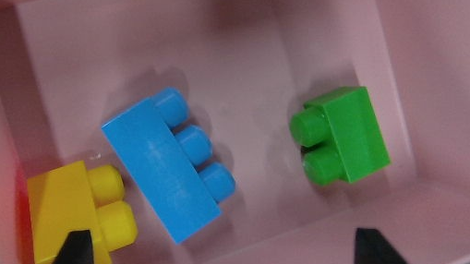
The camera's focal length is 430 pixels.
If you stuck a marker halfway between the blue block @ 160,159 and the yellow block @ 72,198, which side of the marker would the blue block @ 160,159 be on, left or right?
Right
Which way should I slide the crop box to centre the blue block @ 160,159, right or left?
Left
